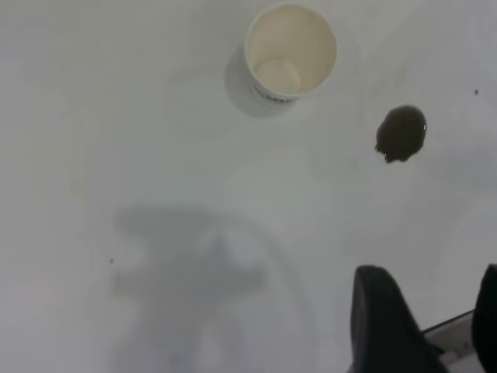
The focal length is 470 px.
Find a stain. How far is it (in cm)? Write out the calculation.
Pixel: (401, 134)
Edges: (382, 153), (422, 113)
Size in pixels = √((422 - 382)² + (153 - 113)²) = 57 px
True size ≈ 6.9 cm
Distance from the camera = focal length · true size / size in pixels = 470 · 6.9 / 57 = 56.9 cm
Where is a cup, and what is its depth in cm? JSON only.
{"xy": [290, 43], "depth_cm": 51.9}
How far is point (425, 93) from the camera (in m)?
0.58
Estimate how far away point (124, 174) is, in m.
0.55
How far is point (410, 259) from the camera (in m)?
0.57
